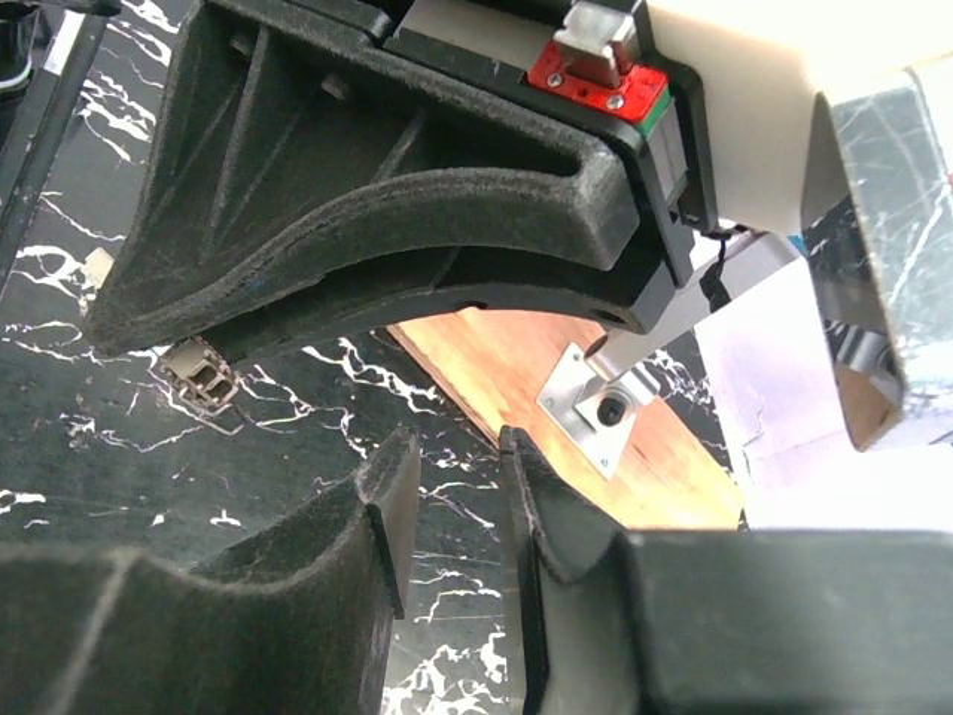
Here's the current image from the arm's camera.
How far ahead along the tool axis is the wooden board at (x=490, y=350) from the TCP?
around 0.277 m
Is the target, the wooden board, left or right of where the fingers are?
right
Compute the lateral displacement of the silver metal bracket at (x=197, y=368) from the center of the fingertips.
left by 0.054 m
